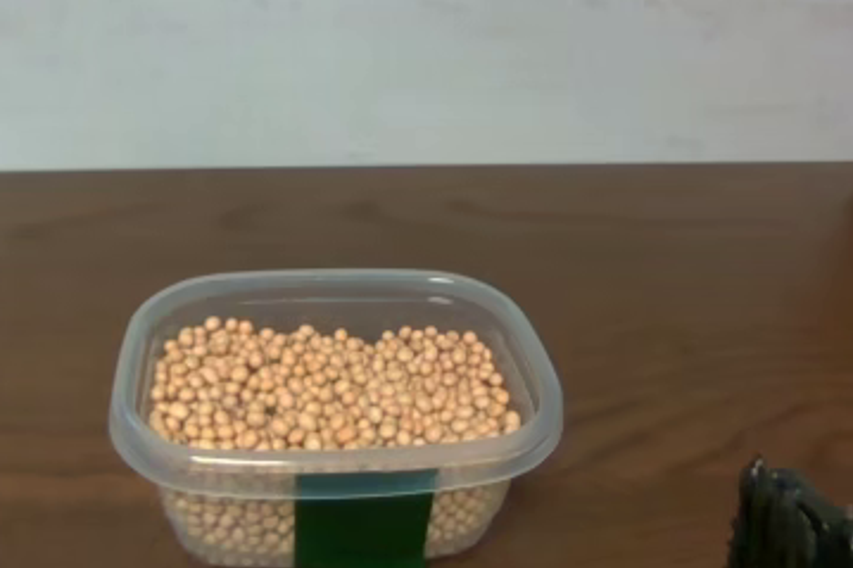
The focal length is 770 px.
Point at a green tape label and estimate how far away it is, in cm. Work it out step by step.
Pixel: (357, 533)
Opposite edges: (295, 526), (426, 526)
Size in the image = 426 − 295 = 131 px
Actual size ≈ 4.5 cm
Distance from the camera = focal length × actual size ÷ size in the image = 770 × 4.5 ÷ 131 = 26.5 cm
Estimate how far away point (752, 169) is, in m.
0.636
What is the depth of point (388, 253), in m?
0.509
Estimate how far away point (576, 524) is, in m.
0.315
